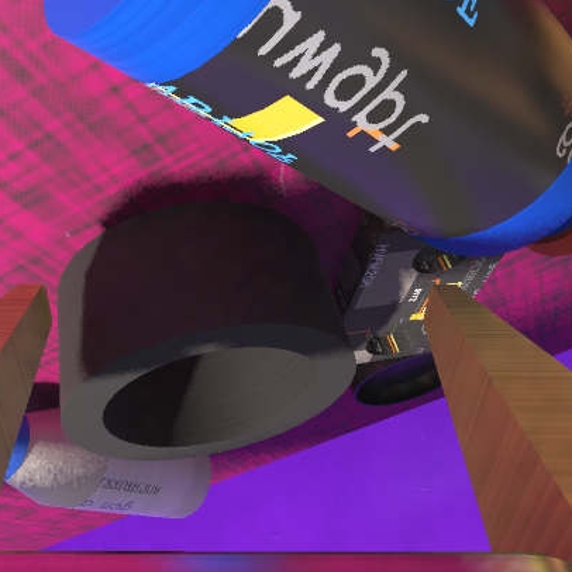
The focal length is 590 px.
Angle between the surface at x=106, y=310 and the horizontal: 90°
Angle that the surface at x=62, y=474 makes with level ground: 44°
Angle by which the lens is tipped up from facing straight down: 58°
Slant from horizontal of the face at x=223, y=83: 26°
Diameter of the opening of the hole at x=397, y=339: 30 millimetres
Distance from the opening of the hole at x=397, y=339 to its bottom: 10 millimetres
